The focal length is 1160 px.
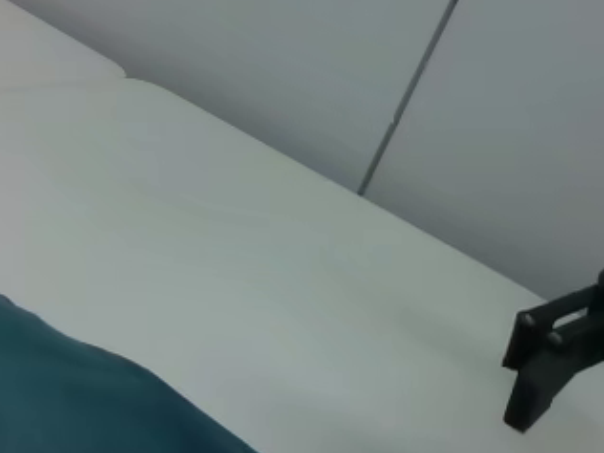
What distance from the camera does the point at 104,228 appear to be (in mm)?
629

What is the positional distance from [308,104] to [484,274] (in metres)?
0.19

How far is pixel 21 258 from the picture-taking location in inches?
21.74

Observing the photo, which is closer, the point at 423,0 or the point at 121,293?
the point at 121,293

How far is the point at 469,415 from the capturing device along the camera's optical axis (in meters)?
0.62

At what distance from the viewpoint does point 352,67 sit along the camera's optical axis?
0.90m

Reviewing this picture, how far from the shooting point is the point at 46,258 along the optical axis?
0.56m

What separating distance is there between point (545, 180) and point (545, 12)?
0.12m

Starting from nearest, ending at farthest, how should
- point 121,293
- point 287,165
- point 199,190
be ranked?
point 121,293
point 199,190
point 287,165

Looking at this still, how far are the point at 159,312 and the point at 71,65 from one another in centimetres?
36.7

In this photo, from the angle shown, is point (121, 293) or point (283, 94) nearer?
point (121, 293)

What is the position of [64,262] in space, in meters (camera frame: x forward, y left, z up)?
(0.567, 0.117, -0.018)

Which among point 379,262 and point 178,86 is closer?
point 379,262

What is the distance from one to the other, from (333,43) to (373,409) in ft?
1.32

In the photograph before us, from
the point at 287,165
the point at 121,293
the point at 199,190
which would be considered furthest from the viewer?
the point at 287,165

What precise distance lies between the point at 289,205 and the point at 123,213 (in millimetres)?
169

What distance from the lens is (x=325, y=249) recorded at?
2.471ft

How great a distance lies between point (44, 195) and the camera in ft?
2.07

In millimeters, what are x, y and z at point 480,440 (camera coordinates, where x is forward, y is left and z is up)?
(595, -90, -108)

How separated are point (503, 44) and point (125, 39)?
1.019ft

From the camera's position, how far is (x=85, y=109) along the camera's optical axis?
2.619 feet

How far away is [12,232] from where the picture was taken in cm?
57.2

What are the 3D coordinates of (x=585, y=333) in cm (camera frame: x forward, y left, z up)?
(43.8, -10.5, -4.0)
